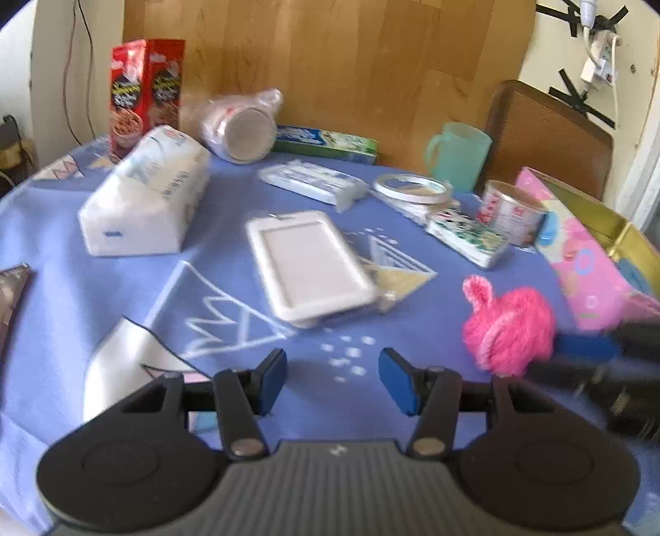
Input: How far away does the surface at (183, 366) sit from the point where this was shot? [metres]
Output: Approximately 0.140 metres.
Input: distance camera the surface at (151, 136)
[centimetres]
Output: 20.4 centimetres, roughly.
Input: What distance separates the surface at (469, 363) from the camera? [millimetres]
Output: Roughly 176 millimetres.
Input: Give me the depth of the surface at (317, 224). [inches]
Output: About 9.2 inches.
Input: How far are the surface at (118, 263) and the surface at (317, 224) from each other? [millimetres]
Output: 157 millimetres or so.
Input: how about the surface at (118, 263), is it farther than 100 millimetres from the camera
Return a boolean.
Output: True
